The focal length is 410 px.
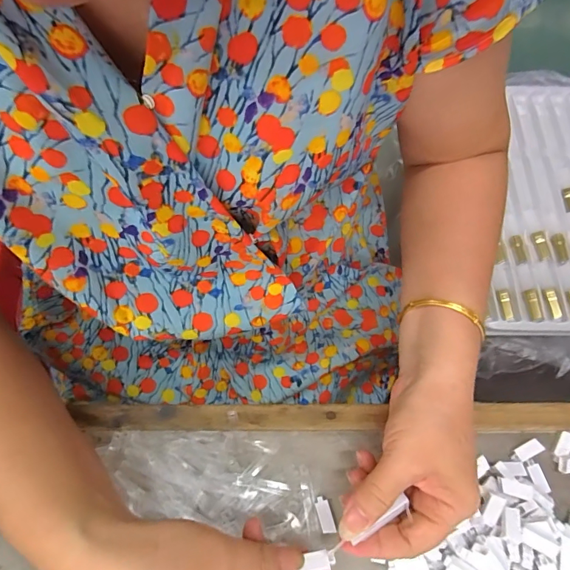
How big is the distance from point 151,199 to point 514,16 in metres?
0.208

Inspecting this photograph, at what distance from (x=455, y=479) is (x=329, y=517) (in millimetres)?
109

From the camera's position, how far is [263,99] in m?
0.198

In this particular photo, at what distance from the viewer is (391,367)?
0.474 m

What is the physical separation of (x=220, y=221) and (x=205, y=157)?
0.039 m

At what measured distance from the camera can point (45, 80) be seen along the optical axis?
0.172 m

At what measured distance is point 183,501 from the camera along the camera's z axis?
0.300m

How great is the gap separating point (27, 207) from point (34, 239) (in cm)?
1.8

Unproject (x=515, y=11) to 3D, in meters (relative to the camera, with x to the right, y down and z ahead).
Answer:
(0.115, -0.137, 0.203)

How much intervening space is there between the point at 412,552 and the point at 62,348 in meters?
0.329

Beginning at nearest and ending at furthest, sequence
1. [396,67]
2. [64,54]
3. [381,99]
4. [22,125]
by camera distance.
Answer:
[64,54], [22,125], [396,67], [381,99]

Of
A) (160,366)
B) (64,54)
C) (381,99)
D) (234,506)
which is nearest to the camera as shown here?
(64,54)

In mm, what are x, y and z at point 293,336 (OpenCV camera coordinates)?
(9, 51, 401)

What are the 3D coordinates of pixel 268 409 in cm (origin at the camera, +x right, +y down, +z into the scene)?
(-1.2, 9.5, 30.9)

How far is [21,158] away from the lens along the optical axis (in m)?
0.215

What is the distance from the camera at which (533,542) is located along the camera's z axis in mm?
267

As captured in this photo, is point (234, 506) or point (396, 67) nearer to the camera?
point (396, 67)

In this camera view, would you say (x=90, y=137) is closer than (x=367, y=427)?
Yes

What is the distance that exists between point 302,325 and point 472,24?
268 mm

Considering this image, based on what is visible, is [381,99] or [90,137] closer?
[90,137]

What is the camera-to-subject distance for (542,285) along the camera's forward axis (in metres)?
0.537

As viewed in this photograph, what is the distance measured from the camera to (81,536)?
20.2 cm

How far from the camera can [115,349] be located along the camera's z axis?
382 millimetres
